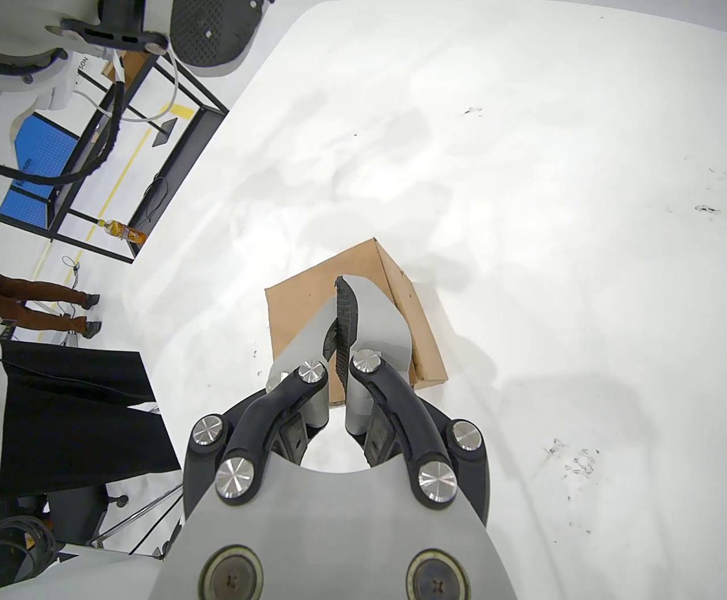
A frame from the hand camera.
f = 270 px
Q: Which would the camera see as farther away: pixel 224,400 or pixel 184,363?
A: Pixel 184,363.
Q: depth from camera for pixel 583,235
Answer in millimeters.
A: Roughly 165 mm.
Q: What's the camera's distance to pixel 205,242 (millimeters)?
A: Roughly 384 mm.
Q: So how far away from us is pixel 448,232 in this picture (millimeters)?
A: Roughly 212 mm.
